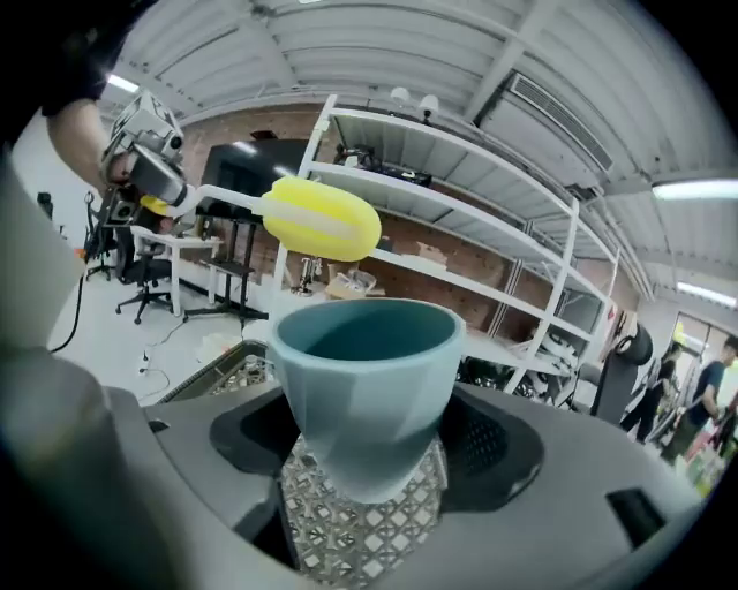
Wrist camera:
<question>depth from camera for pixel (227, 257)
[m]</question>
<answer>The camera is 1.324 m from pixel (227, 257).</answer>
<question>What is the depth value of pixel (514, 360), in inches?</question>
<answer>Around 43.1 in.</answer>
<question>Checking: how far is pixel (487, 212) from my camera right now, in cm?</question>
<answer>142.9 cm.</answer>
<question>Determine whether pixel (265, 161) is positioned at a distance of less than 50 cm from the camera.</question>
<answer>No.</answer>
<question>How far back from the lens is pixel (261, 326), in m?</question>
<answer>Pixel (261, 326) sits about 0.976 m away.</answer>
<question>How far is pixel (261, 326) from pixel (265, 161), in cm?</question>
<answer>Straight line: 121.2 cm.</answer>
